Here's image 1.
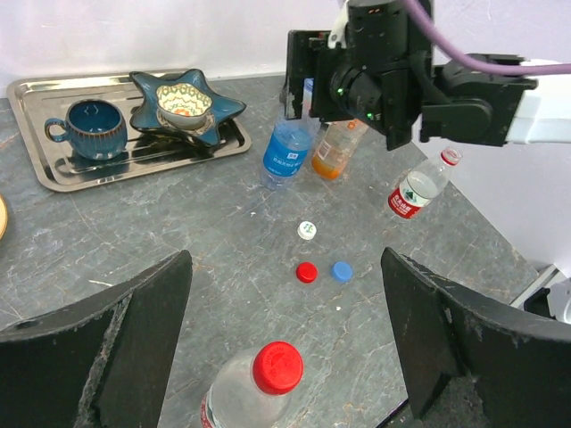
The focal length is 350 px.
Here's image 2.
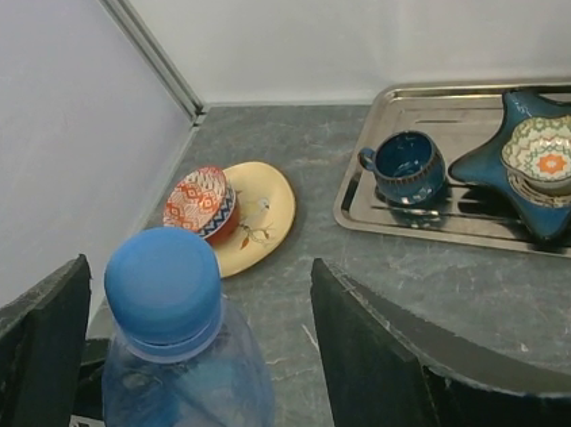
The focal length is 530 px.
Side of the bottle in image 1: right.
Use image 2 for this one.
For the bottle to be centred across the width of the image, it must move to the right.
